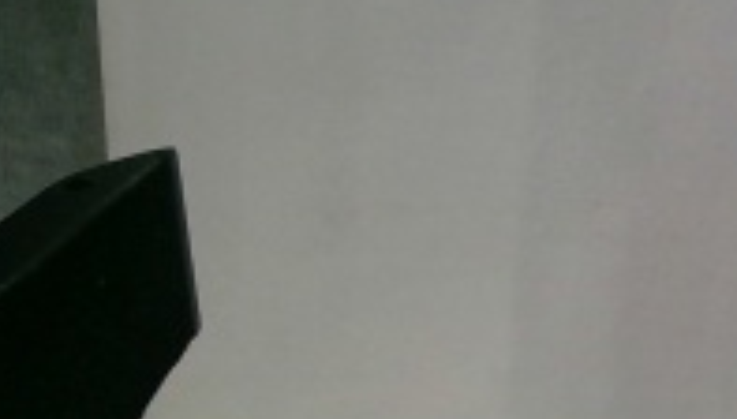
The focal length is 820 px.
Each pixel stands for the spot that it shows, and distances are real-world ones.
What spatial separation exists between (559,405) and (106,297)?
0.571 ft

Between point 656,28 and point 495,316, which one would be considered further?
point 495,316

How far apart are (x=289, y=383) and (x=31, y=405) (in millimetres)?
179

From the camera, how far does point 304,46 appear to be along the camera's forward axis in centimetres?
22.2

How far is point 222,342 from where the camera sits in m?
0.251

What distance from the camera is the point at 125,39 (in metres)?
0.234

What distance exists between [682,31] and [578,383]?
0.334 feet

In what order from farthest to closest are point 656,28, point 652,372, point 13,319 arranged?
point 652,372 → point 656,28 → point 13,319

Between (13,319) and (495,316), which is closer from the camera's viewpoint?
(13,319)

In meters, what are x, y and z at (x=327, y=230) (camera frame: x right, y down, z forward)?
(-0.010, 0.005, 0.234)

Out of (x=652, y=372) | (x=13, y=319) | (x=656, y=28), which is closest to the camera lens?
(x=13, y=319)

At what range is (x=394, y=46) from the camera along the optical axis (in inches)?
8.51

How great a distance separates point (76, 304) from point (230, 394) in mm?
182

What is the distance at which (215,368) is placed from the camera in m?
0.253

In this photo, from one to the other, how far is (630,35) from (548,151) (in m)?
0.038

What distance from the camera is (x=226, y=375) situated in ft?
0.830

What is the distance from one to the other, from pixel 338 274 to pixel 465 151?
5.1cm

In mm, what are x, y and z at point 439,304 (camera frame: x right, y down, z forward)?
(21, 26, 232)

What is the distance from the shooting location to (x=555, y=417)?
0.761 ft

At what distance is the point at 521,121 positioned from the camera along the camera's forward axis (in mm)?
213

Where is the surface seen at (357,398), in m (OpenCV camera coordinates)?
(-0.002, 0.054, 0.245)

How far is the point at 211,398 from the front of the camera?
25.6 centimetres

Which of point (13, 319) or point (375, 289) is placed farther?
point (375, 289)
